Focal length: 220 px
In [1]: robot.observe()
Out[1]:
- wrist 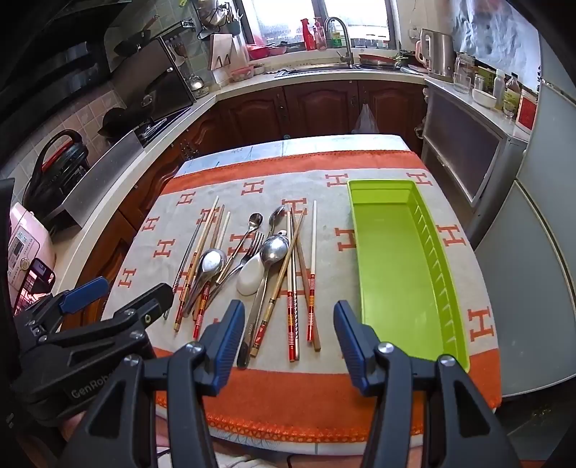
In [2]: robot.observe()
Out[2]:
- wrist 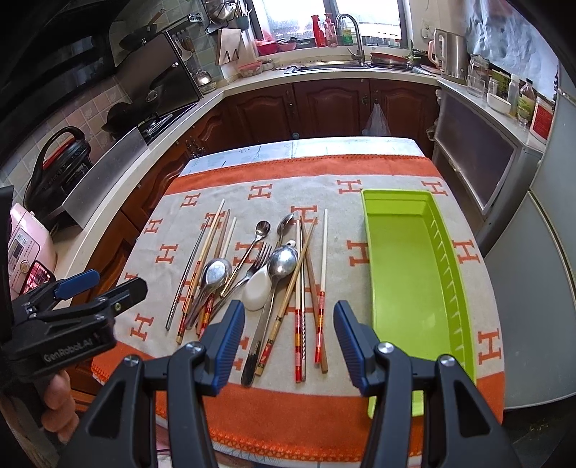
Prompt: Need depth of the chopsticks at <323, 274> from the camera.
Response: 0.288 metres

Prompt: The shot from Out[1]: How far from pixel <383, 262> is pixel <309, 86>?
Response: 0.981 metres

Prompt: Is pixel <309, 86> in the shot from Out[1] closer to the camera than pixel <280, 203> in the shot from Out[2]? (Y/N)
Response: N

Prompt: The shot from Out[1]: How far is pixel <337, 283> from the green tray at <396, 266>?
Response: 0.087 metres

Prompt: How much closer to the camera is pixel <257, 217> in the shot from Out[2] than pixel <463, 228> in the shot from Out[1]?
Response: 0.299 metres

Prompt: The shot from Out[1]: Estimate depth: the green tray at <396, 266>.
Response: 0.277 metres

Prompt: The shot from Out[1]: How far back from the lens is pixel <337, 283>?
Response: 0.283 metres

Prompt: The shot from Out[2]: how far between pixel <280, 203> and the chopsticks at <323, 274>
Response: 0.168 metres

